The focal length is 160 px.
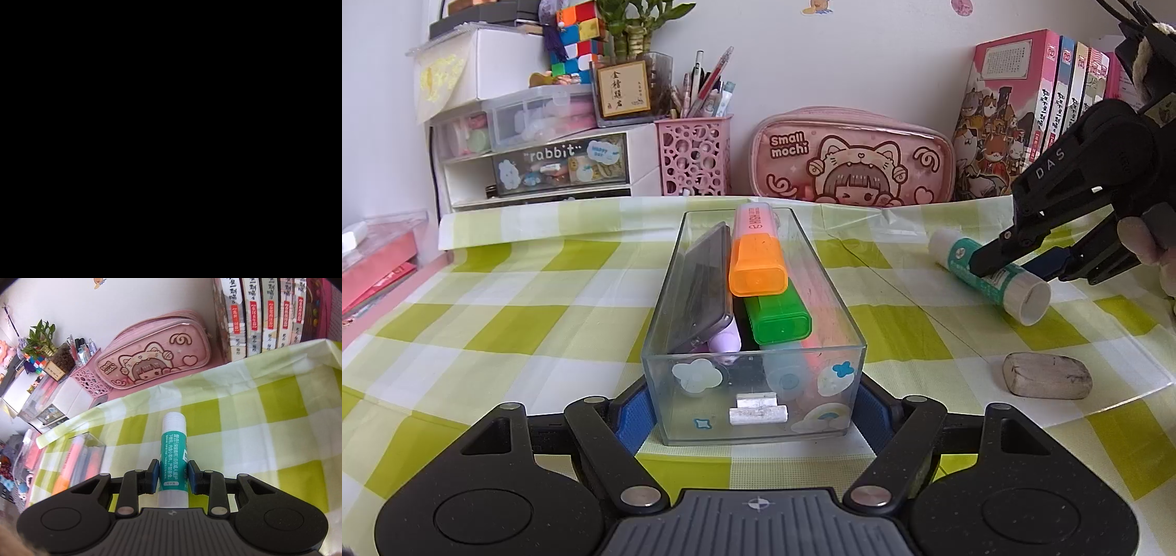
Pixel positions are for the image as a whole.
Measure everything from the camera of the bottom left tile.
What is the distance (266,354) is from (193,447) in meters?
0.13

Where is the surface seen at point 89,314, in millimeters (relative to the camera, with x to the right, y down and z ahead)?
(-183, -251, 254)

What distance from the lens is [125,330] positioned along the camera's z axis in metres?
0.27

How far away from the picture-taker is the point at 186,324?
205mm

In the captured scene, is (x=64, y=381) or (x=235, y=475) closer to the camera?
(x=235, y=475)

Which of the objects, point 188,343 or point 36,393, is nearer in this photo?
point 188,343

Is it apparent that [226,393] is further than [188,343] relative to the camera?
No

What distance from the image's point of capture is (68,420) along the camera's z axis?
325 mm

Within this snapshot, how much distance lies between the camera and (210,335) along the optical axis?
0.921ft

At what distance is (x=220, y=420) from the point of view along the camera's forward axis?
18.9cm

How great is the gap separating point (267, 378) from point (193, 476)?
0.14 metres

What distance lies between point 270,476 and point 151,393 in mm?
215

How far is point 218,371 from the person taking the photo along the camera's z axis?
174mm

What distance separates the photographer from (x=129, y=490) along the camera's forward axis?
0.236ft

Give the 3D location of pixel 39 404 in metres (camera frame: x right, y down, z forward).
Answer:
(-0.346, -0.057, 0.305)

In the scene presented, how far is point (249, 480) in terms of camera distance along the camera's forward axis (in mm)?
79

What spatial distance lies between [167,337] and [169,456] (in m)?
0.19

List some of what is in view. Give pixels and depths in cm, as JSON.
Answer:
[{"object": "smooth cylindrical glue stick", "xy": [174, 456], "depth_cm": 13.2}]
